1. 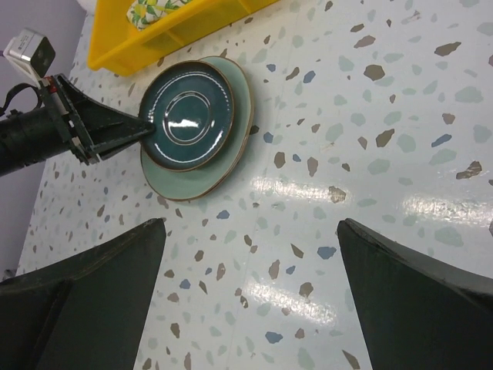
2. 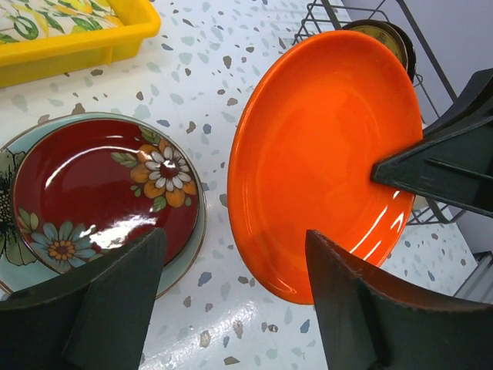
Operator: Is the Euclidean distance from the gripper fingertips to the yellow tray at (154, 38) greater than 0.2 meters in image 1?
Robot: yes
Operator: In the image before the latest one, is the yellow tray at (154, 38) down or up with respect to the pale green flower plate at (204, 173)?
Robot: up
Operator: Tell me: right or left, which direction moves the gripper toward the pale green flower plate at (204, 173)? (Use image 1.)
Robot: left
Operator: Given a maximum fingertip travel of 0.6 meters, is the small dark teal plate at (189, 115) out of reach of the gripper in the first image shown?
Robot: no
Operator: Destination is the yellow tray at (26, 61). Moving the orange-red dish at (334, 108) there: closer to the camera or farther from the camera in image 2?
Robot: farther
